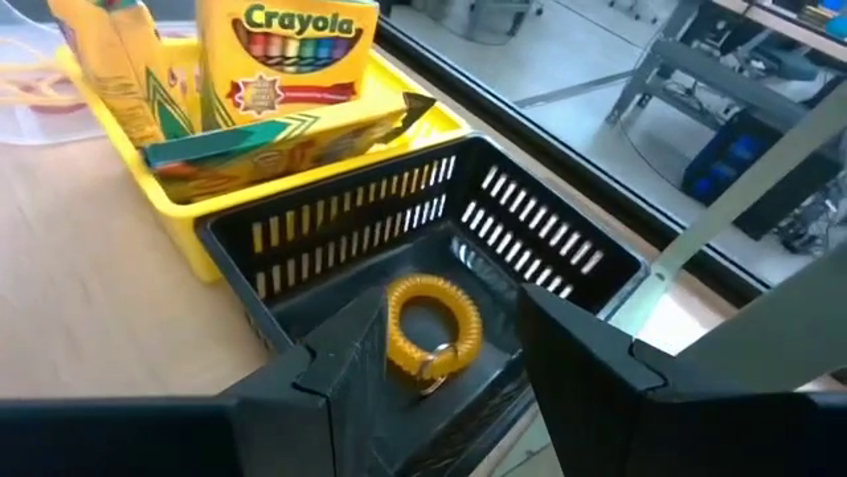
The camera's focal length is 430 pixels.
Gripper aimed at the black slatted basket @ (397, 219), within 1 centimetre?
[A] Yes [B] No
[B] No
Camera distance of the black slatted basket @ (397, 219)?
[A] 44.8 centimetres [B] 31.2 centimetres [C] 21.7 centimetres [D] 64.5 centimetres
[C] 21.7 centimetres
